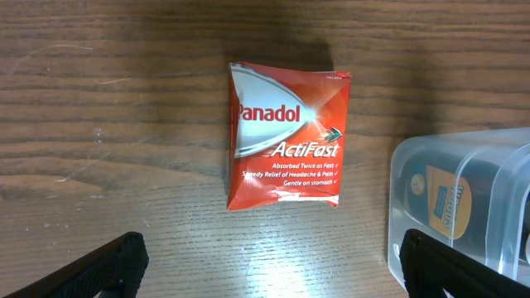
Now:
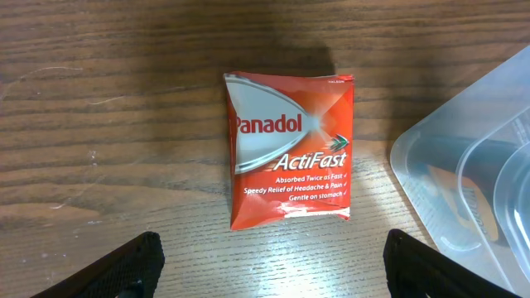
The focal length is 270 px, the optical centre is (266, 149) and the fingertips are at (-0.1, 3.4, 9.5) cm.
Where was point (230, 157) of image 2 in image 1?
[230, 142]
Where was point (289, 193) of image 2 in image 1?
[284, 178]
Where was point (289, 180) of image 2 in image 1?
[284, 167]
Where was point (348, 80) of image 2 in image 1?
[345, 77]
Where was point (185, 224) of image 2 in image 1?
[182, 204]
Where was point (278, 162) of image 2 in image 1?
[276, 149]
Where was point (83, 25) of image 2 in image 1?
[94, 6]
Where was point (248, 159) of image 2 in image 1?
[247, 144]
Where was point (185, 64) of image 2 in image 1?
[191, 51]
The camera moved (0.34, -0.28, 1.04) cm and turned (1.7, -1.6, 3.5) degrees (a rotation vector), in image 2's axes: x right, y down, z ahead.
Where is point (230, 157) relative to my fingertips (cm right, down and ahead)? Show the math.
In image 1: (230, 142)
Lens distortion: small
Without the rotation = (230, 142) rotated by (-1.7, 1.6, -3.5) degrees = (238, 152)
Shift in x = 238 - 230 = 8 px, too small to triangulate
Estimated depth ≈ 15.9 cm
Right of the camera = (x - centre x) · depth / focal length = (230 - 266) · 15.9 / 270 = -2.1 cm
Down from the camera = (y - centre y) · depth / focal length = (157 - 149) · 15.9 / 270 = 0.5 cm
From the fingertips = (right, down, depth) - fingertips = (-2.1, 0.5, 15.9) - (-0.1, 3.4, 9.5) = (-2.0, -2.9, 6.4) cm
Between the fingers? no
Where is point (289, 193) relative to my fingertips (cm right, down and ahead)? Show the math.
In image 1: (284, 178)
Lens distortion: small
Without the rotation = (284, 178) rotated by (-1.7, 1.6, -3.5) degrees = (294, 185)
Shift in y = 185 - 193 = -8 px, too small to triangulate
Estimated depth ≈ 14.1 cm
Right of the camera = (x - centre x) · depth / focal length = (289 - 266) · 14.1 / 270 = 1.2 cm
Down from the camera = (y - centre y) · depth / focal length = (193 - 149) · 14.1 / 270 = 2.3 cm
From the fingertips = (right, down, depth) - fingertips = (1.2, 2.3, 14.1) - (-0.1, 3.4, 9.5) = (1.3, -1.1, 4.6) cm
Between the fingers? no
